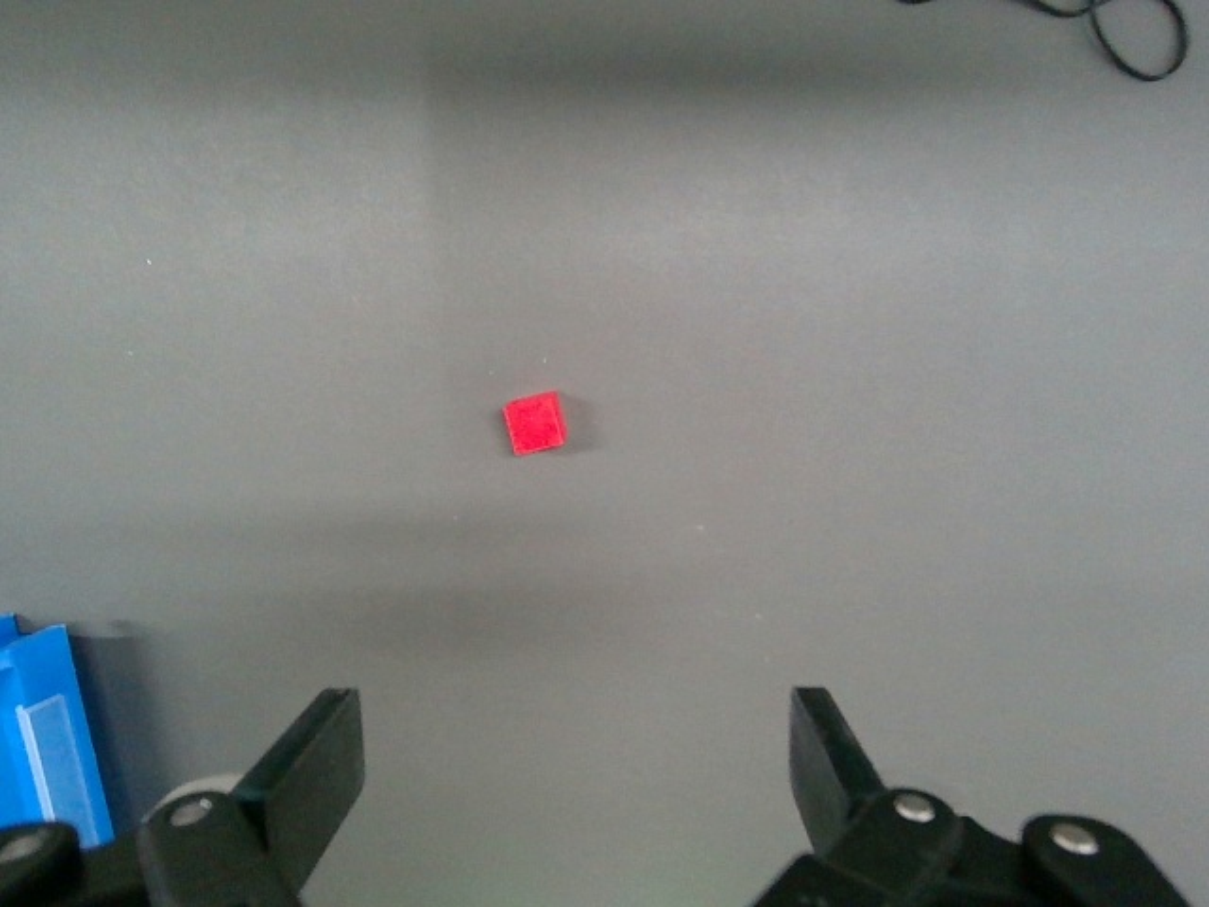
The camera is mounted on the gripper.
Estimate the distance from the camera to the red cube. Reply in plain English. The camera sees the red cube at a depth of 21.5 inches.
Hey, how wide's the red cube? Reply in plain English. Width-wise, the red cube comes in at 1.6 inches.
